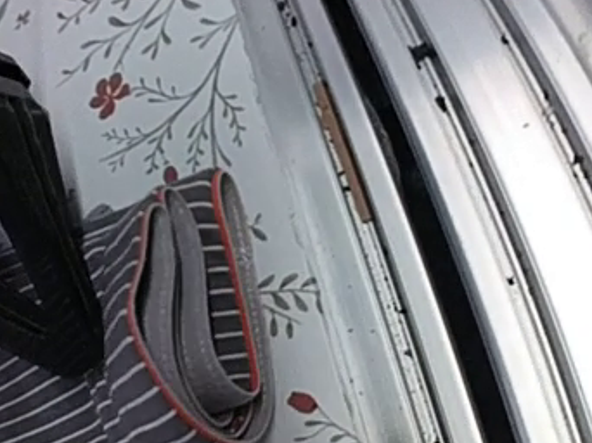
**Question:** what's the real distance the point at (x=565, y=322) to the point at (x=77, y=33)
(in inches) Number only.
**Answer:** 8.6

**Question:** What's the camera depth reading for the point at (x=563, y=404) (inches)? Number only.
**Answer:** 5.7

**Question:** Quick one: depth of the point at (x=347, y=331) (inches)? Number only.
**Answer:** 6.8

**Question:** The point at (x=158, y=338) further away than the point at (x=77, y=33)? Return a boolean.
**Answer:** False

